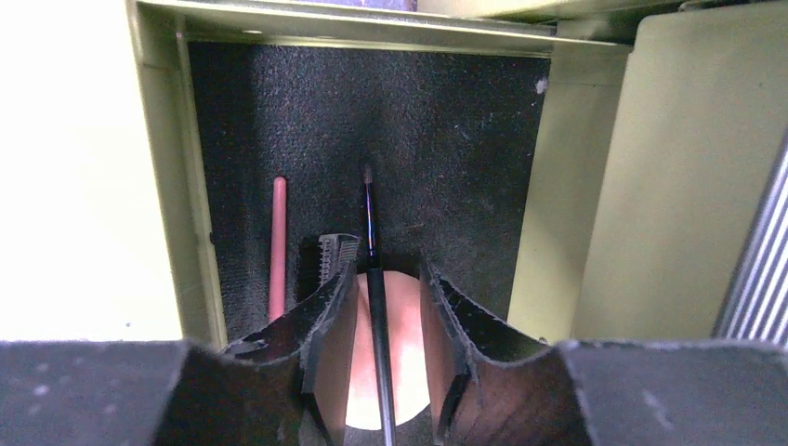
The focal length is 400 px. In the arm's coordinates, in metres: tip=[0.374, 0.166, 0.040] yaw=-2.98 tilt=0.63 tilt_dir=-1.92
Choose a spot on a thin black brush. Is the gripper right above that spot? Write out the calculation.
Thin black brush: at (375, 288)
Spot straight below the gripper: (382, 262)
Offset right in the image ≈ -0.005 m
Offset up in the image ≈ -0.007 m
Image right, in the arm's axes = (cos(yaw), sin(yaw)) = (cos(-2.98), sin(-2.98)) = (-0.987, -0.161)
Image up, in the arm's axes = (-sin(yaw), cos(yaw)) = (0.161, -0.987)
Move = offset right × image right + offset up × image up = -0.005 × (-0.987, -0.161) + (-0.007) × (0.161, -0.987) = (0.004, 0.008) m
New position = tip + move = (0.374, 0.166) + (0.004, 0.008) = (0.378, 0.174) m
Distance to move = √(0.004² + 0.008²) = 0.009 m
Lined up (within 0.02 m)? 0.009 < 0.02, so yes
